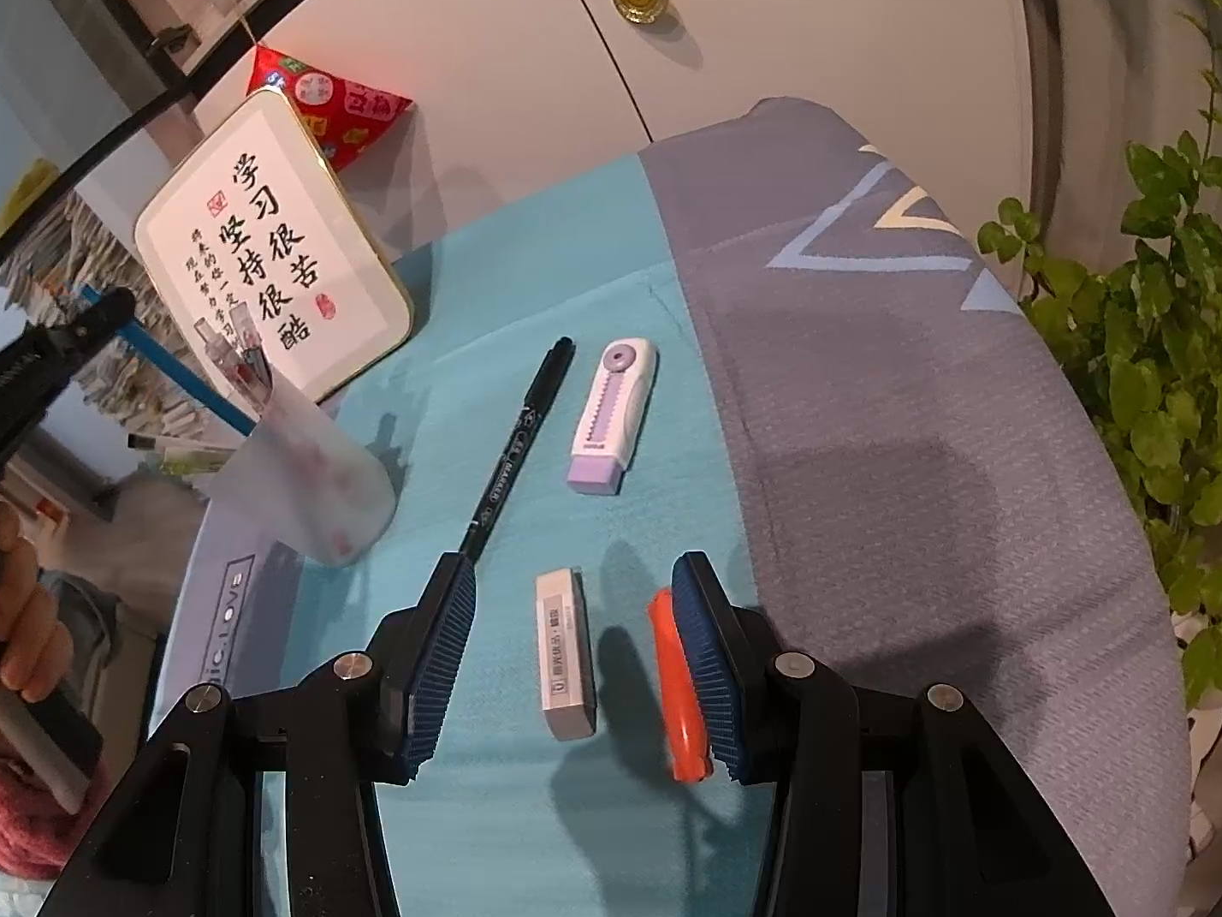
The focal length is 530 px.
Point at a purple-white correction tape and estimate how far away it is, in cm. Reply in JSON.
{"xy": [611, 420], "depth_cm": 22.5}
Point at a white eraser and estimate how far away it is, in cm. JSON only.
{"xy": [563, 634], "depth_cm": 18.1}
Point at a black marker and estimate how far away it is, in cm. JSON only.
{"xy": [548, 378], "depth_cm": 27.1}
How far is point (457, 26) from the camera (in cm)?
44.5
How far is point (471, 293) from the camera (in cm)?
37.5
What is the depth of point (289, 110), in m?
0.298
